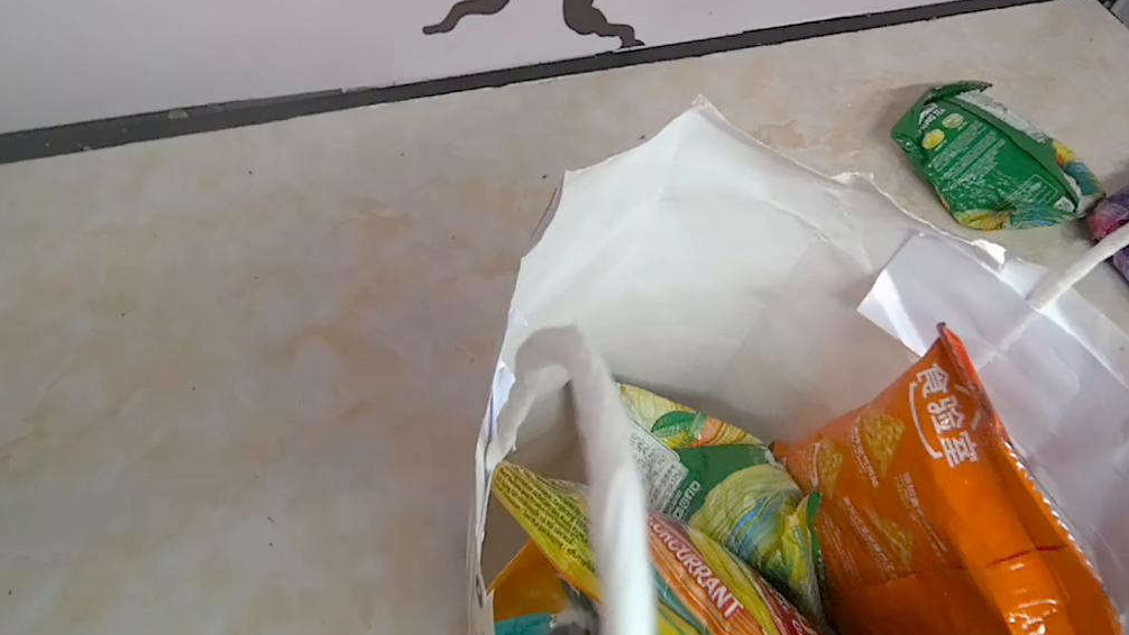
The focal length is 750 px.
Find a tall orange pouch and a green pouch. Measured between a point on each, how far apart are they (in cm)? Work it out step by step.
Tall orange pouch: at (966, 594), depth ~ 21.0 cm
Green pouch: at (1003, 173), depth ~ 57.0 cm
Difference across the image ~ 25.7 cm
Depth difference = 57.0 - 21.0 = 36.0 cm
Distance = sqrt(difference across the image**2 + depth difference**2) = sqrt(25.7**2 + 36.0**2) = 44.2 cm
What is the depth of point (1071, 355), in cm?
21.1
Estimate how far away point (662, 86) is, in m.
0.630
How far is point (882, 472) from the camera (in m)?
0.238
